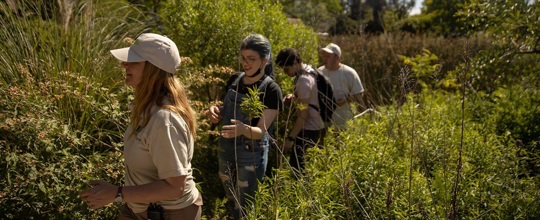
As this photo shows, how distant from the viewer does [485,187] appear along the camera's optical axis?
303 cm

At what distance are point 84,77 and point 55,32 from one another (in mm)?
1121

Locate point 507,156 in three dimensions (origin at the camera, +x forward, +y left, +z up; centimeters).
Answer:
(341, -197, -39)

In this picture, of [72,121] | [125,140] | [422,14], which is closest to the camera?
[125,140]

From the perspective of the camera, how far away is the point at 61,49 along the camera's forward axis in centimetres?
378

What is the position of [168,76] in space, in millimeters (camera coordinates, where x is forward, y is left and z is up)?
(1986, 491, 161)

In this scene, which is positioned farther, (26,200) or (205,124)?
(205,124)

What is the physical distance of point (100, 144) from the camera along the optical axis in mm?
3131

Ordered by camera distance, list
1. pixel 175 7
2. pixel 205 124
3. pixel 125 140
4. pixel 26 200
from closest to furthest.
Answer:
pixel 125 140
pixel 26 200
pixel 205 124
pixel 175 7

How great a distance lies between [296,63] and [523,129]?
2.56 metres

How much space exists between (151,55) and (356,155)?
6.70 feet

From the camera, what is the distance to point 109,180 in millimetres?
2879

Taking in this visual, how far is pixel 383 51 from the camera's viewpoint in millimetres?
11758

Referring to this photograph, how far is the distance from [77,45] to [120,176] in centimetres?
154

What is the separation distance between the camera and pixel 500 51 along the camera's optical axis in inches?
190

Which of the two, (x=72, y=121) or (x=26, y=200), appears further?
(x=72, y=121)

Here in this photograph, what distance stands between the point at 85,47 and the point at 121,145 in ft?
4.63

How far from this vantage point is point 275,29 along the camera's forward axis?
4793 mm

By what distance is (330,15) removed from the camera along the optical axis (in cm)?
3177

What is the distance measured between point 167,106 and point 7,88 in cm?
172

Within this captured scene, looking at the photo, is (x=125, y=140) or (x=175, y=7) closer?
(x=125, y=140)

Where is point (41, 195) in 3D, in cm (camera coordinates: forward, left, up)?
(262, 146, -55)

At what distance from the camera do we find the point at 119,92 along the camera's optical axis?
3.48m
